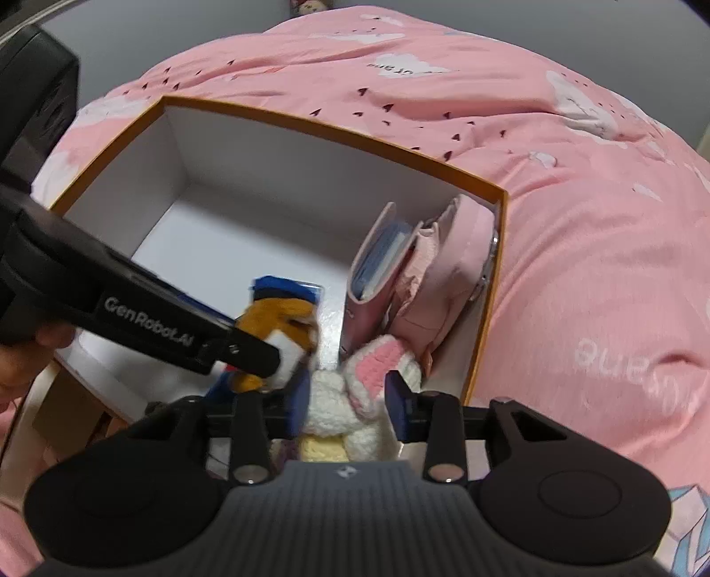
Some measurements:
- Along the viewing direction, how far away is pixel 151,58? I need it in mm.
- 1009 mm.
- Report the point-to-point distance between pixel 151,58 and pixel 453,234. I need it in mm.
- 1673 mm.
- What's the depth to pixel 327,561? I need it in mm.
- 35 mm.
- Please identify which of pixel 290,286 and pixel 108,269 is nearest the camera.
- Pixel 108,269.
- Is pixel 287,481 less than 30 mm away from where the picture was taken? (Y/N)
- N.
- How far apart are pixel 108,269 and pixel 111,191 in real space, point to point? I need it in mm.
- 218 mm.
